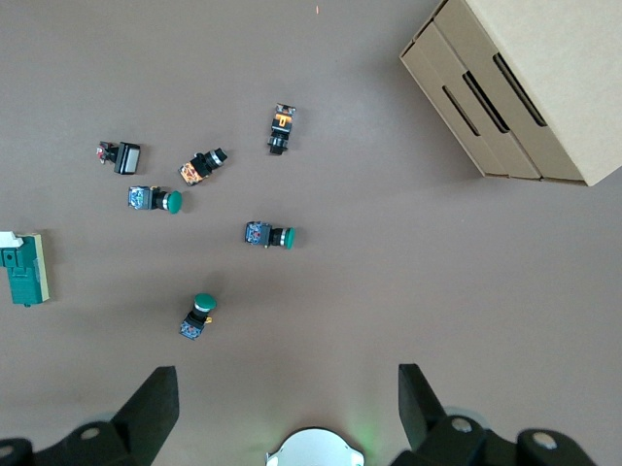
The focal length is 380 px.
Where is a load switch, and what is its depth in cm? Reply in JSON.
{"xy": [21, 271], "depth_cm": 62.7}
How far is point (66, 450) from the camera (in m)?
0.097
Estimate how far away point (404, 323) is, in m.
0.678
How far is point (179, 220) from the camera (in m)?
0.644
